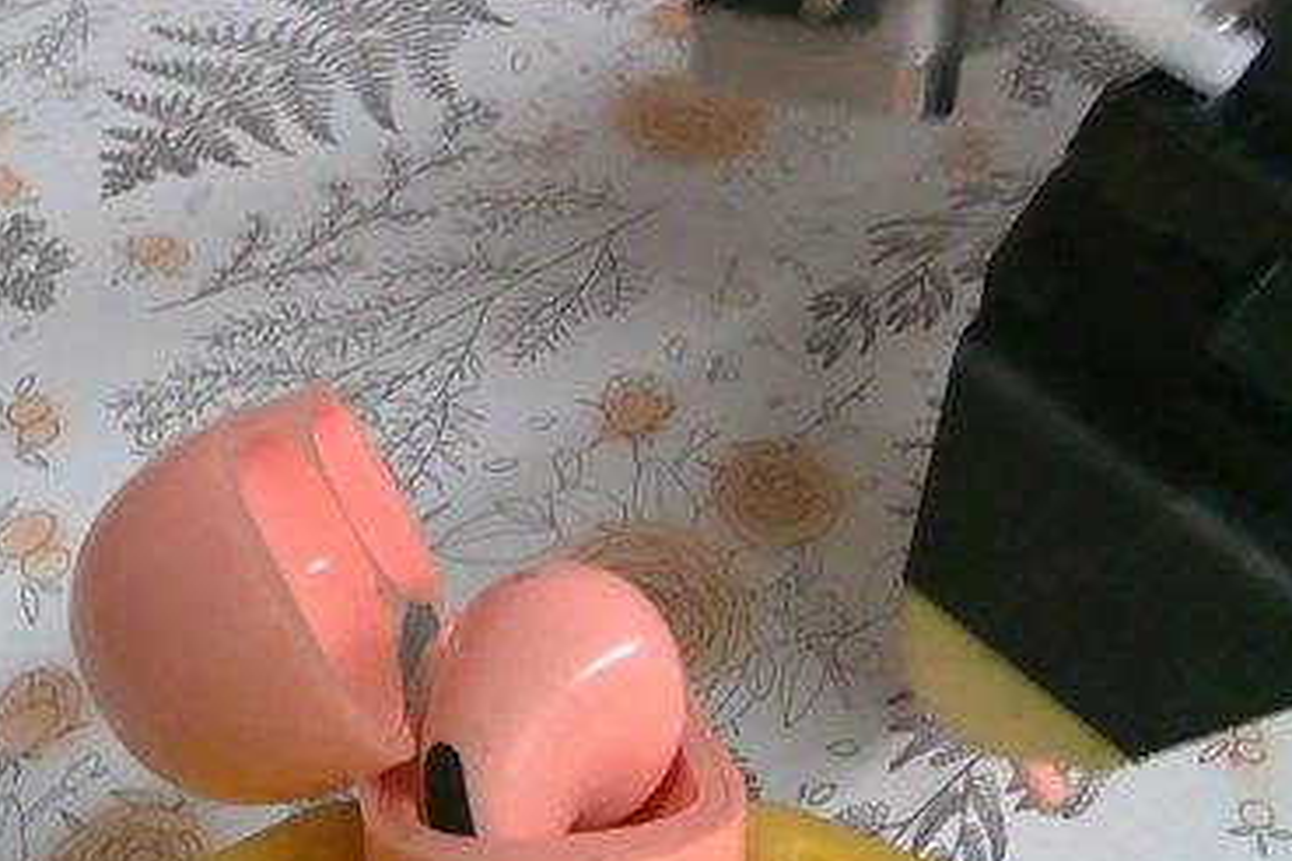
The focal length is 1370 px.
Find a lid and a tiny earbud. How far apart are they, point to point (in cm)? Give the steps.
Lid: at (257, 586), depth ≈ 6.5 cm
Tiny earbud: at (554, 726), depth ≈ 7.3 cm
Gap across the image ≈ 1.7 cm
Depth gap = 7.3 - 6.5 = 0.8 cm
Distance = sqrt(gap across the image^2 + depth gap^2) = sqrt(1.7^2 + 0.8^2) = 1.9 cm
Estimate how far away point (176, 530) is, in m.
0.067
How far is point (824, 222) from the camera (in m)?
0.357
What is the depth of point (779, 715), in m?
0.251
